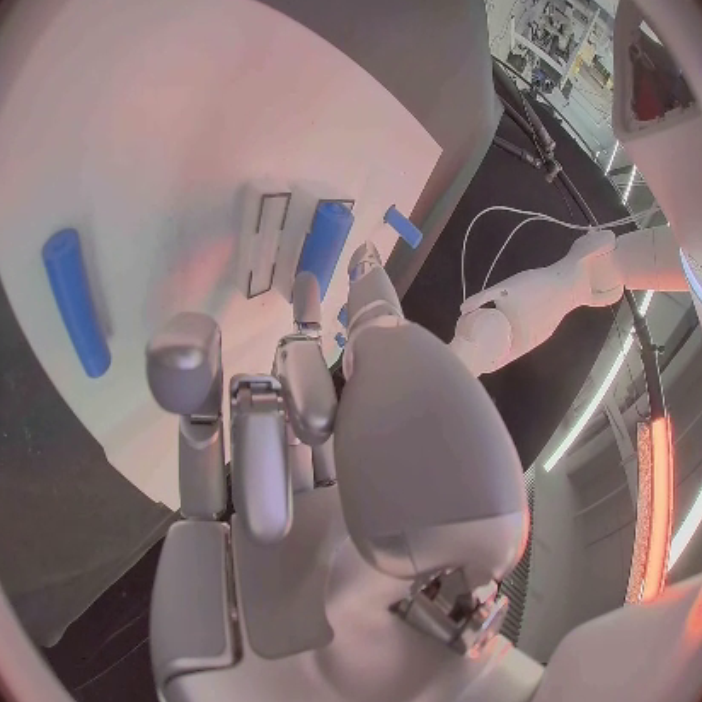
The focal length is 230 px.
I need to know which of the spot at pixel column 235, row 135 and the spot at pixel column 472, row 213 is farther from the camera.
the spot at pixel column 472, row 213
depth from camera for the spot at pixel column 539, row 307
about 29.9 centimetres
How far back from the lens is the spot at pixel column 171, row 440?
about 15.6 centimetres
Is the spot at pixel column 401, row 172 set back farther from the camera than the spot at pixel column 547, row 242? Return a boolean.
false
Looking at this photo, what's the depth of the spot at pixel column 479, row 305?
about 35.9 centimetres
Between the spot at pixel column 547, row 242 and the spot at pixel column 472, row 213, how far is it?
about 25.2 centimetres
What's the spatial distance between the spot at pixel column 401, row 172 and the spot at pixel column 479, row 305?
about 24.0 centimetres
